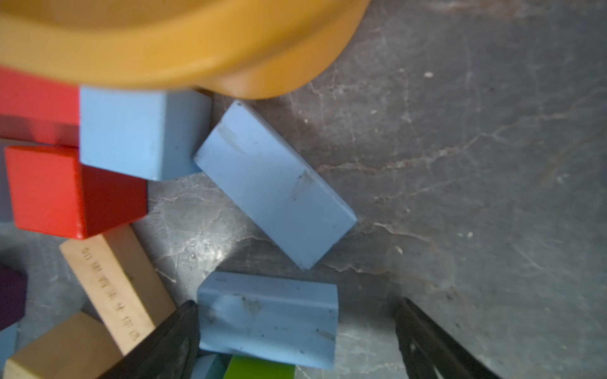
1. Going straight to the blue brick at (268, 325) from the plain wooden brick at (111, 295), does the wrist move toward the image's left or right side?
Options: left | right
right
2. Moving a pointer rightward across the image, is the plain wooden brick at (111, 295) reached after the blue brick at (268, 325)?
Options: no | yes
no
